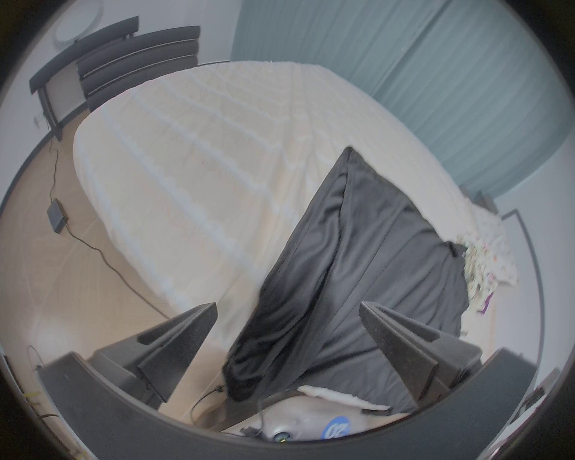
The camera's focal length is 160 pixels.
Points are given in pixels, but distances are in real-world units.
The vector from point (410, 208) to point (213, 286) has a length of 16.2 inches.
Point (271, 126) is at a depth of 10.0 inches.
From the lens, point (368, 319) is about 3.1 inches away.
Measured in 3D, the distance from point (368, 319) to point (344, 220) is 6.1 inches.
